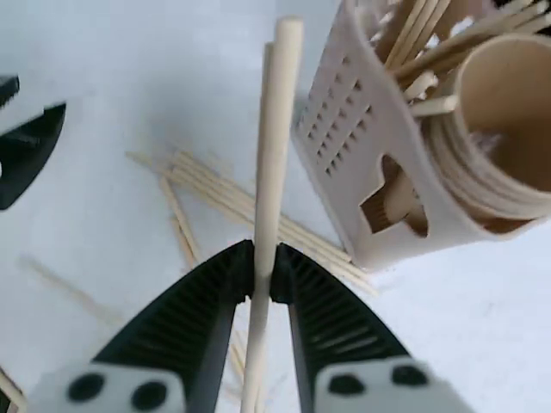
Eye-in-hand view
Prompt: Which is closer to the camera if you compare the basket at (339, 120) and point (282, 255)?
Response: It looks like point (282, 255) is nearer.

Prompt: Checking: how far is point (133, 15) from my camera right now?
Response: I'd estimate 34 centimetres.

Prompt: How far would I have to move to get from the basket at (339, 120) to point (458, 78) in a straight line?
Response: Just about 10 centimetres.

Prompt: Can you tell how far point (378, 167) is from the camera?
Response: I'd estimate 22 centimetres.

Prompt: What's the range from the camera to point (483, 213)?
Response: Depth: 18 centimetres.

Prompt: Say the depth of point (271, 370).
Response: Approximately 29 centimetres.

